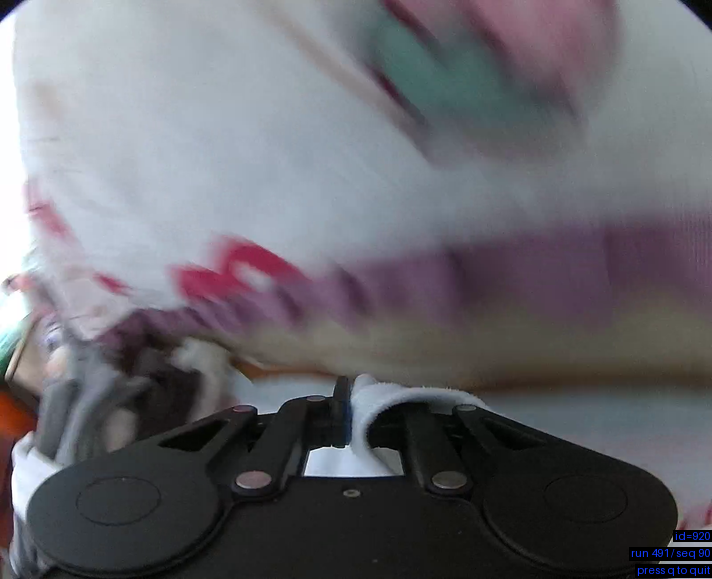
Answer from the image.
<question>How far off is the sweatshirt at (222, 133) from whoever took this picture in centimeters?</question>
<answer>11.3 centimetres</answer>
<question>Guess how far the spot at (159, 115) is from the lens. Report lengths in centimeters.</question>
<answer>10.9 centimetres</answer>
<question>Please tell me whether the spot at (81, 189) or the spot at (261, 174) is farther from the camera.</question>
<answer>the spot at (81, 189)</answer>
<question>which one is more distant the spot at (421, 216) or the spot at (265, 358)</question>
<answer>the spot at (265, 358)</answer>
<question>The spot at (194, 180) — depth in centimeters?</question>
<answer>14.4 centimetres</answer>
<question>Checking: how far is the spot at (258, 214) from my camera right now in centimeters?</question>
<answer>15.3 centimetres</answer>
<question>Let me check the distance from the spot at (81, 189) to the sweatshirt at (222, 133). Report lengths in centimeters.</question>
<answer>17.8 centimetres</answer>
